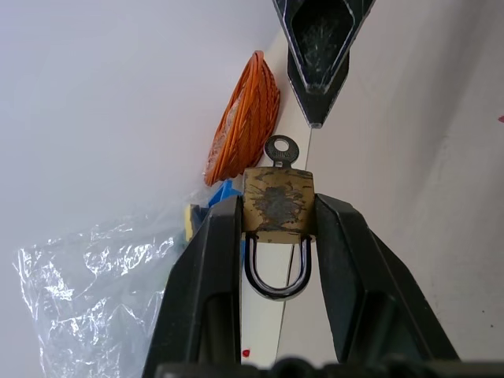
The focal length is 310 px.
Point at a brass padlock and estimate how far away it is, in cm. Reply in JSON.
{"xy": [279, 192], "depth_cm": 9.5}
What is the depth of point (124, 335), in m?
0.480
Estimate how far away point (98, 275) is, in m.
0.510
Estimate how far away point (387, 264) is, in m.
0.067
